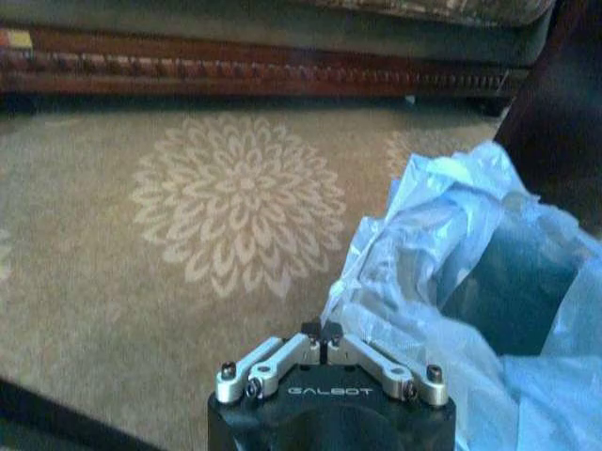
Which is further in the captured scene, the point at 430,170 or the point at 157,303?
the point at 157,303

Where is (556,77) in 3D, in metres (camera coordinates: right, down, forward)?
(0.433, -0.195, 0.527)

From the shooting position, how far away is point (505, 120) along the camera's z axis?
24.20 inches

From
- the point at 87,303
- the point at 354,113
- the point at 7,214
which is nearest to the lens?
the point at 87,303

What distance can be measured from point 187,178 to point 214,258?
0.574ft

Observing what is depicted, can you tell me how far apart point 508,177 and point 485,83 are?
970mm

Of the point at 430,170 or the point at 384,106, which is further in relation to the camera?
the point at 384,106

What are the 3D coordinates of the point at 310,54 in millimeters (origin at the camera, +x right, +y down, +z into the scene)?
(12, -315, 736)

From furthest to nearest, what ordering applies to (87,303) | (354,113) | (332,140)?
(354,113)
(332,140)
(87,303)

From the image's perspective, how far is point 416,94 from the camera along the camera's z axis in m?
0.940

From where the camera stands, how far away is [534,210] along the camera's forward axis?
26.0 cm

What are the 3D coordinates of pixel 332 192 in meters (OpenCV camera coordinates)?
(0.062, -0.063, 0.712)

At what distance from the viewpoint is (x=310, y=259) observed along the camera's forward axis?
1.911ft

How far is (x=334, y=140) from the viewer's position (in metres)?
0.843

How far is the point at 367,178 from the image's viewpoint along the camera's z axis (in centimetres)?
77.3

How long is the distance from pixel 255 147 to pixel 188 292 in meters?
0.347

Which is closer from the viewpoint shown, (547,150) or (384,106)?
(547,150)

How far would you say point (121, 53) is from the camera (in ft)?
1.871

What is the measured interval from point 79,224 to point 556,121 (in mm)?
831

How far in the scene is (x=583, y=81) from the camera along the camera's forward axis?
50.0 cm

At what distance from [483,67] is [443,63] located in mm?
202

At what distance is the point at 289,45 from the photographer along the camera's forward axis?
707 mm

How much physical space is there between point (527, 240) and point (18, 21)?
0.746 m
